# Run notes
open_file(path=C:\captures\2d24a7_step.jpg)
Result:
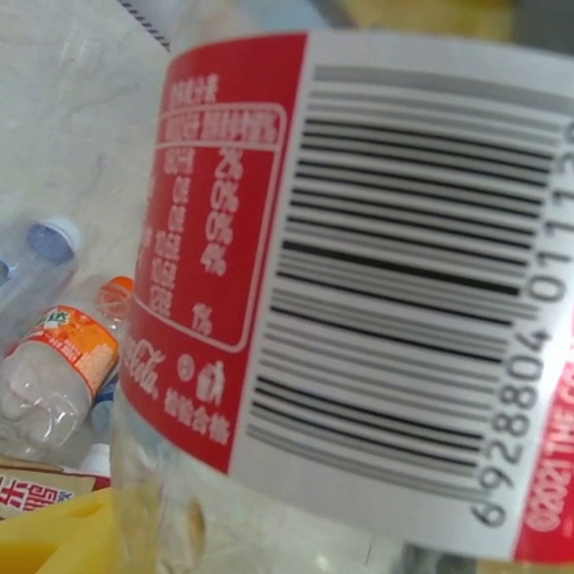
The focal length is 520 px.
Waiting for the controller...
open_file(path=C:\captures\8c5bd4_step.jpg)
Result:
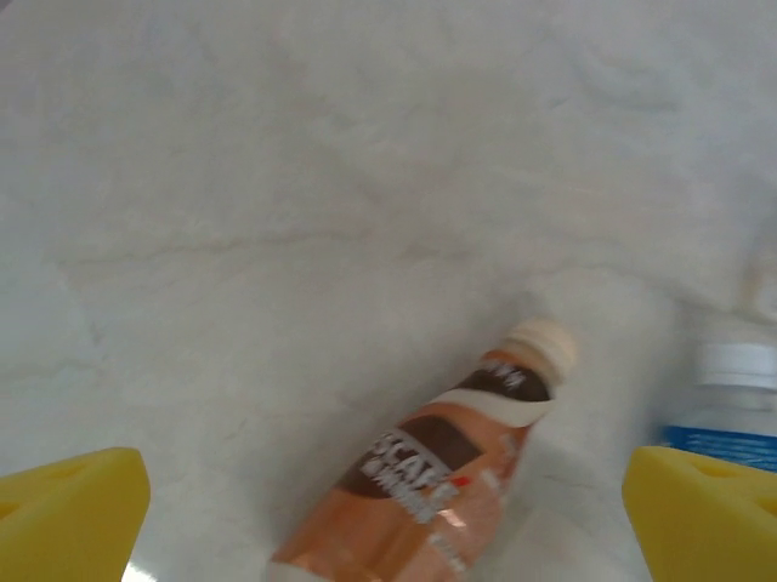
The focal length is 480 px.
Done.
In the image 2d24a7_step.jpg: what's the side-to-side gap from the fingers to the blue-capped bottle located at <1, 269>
Something like 0.219 m left.
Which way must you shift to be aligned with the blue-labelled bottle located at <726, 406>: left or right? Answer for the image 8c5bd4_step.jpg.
From what I can see, right.
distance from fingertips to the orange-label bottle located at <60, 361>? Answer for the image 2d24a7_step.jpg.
Estimated at 0.260 m.
